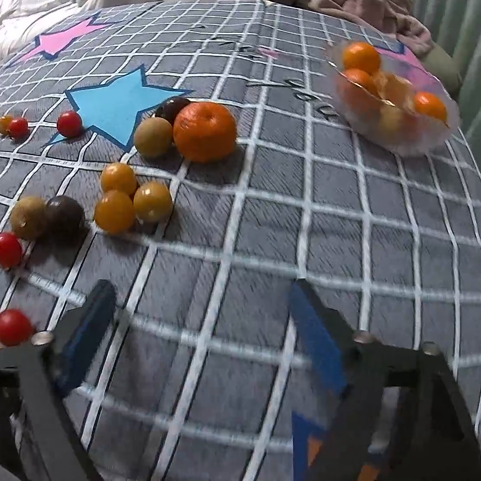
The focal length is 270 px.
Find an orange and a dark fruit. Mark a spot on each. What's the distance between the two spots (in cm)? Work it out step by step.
Orange: pixel (204, 131), depth ≈ 14.5 cm
Dark fruit: pixel (168, 110), depth ≈ 16.6 cm
Gap across the image ≈ 3.3 cm
Depth gap = 16.6 - 14.5 = 2.1 cm
Total distance = √(gap across the image² + depth gap²) = √(3.3² + 2.1²) = 3.9 cm
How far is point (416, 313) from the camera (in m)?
0.105
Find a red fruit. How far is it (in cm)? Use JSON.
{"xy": [14, 327], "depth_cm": 9.9}
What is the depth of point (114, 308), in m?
0.113
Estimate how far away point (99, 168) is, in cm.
17.0
